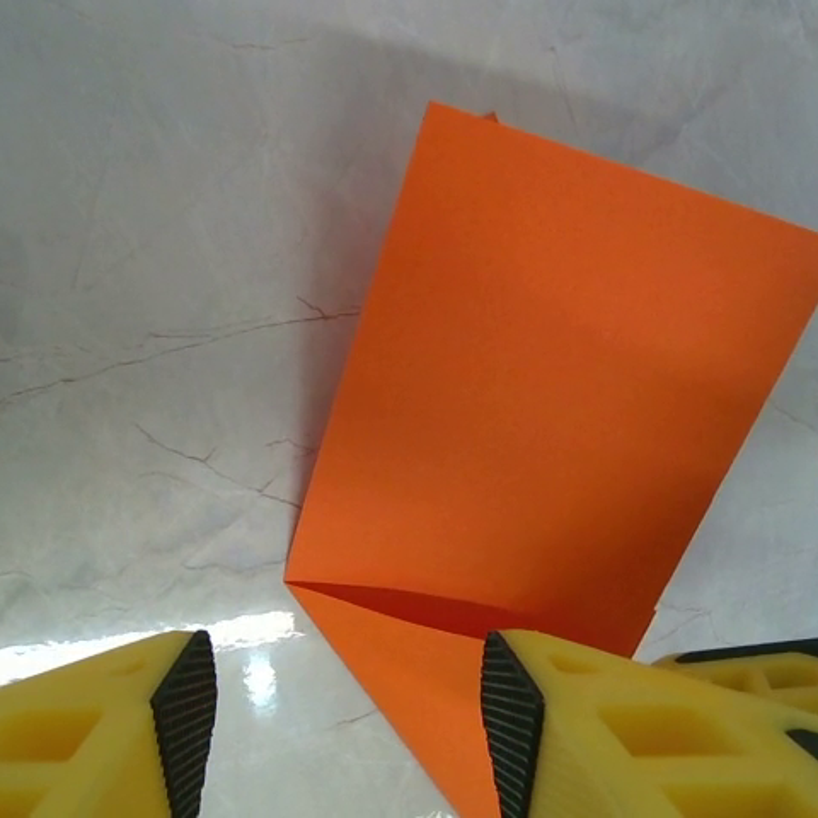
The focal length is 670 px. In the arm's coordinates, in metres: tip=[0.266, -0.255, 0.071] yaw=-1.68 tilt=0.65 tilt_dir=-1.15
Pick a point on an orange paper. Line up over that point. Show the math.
Orange paper: pixel (580, 331)
Spot straight below the gripper: (201, 552)
Offset right in the image ≈ 0.067 m
Offset up in the image ≈ 0.045 m
Image right, in the arm's axes = (cos(yaw), sin(yaw)) = (cos(-1.68), sin(-1.68)) = (-0.109, -0.994)
Image up, in the arm's axes = (-sin(yaw), cos(yaw)) = (0.994, -0.109)
Move = offset right · image right + offset up · image up = 0.067 · (-0.109, -0.994) + 0.045 · (0.994, -0.109) = (0.037, -0.072) m
New position = tip + move = (0.266, -0.255) + (0.037, -0.072) = (0.303, -0.327) m
Length of the move = √(0.037² + (-0.072)²) = 0.081 m
Lined up before the move (within 0.02 m)? 0.081 ≥ 0.02, so no
